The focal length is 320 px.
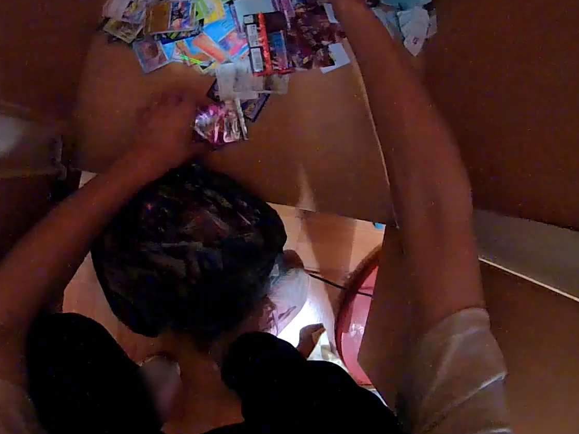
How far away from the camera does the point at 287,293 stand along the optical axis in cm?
60.4

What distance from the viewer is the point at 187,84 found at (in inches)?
16.70

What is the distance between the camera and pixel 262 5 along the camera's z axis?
422 mm

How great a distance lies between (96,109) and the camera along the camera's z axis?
0.37 meters

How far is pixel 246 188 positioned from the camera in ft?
1.59

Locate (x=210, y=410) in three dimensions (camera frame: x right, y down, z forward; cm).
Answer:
(-12.3, 35.4, 49.0)

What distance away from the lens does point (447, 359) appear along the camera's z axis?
200 mm

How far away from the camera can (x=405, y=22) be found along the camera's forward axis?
485 mm

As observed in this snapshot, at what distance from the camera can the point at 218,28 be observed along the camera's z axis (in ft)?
1.38

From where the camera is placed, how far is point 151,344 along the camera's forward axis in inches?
23.97
